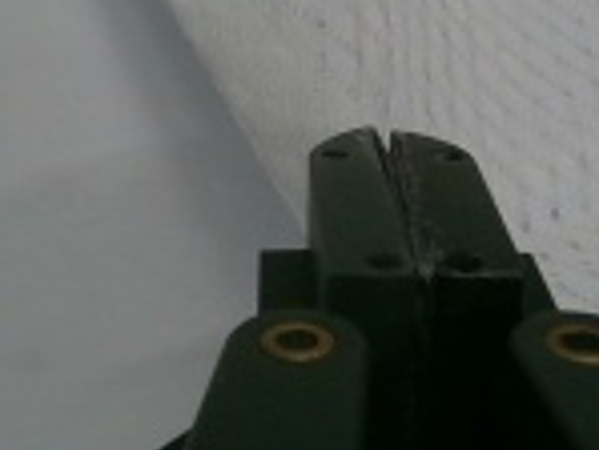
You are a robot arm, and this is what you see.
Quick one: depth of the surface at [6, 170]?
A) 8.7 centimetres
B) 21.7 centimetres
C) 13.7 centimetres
C
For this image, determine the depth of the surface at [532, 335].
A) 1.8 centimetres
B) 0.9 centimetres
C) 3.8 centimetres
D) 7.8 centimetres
D
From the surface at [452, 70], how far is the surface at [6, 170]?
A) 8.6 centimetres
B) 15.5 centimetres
A
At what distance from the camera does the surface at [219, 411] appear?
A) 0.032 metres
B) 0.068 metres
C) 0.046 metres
B
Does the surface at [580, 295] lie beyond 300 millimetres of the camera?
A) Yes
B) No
B
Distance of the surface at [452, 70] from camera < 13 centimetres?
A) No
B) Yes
A
